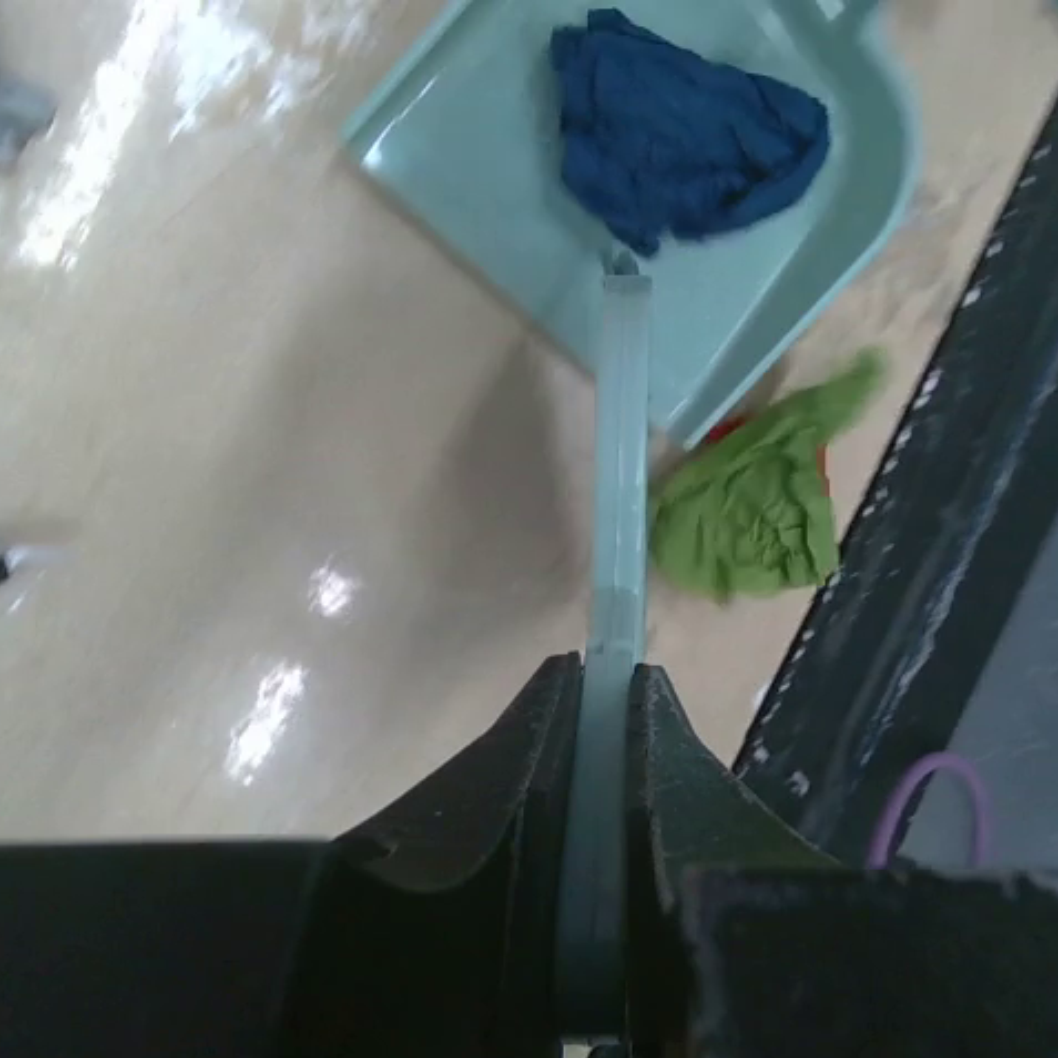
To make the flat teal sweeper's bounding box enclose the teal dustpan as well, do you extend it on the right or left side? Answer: Right
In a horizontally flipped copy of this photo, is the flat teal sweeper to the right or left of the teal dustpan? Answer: Right
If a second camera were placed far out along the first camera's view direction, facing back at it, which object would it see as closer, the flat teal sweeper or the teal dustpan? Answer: The teal dustpan
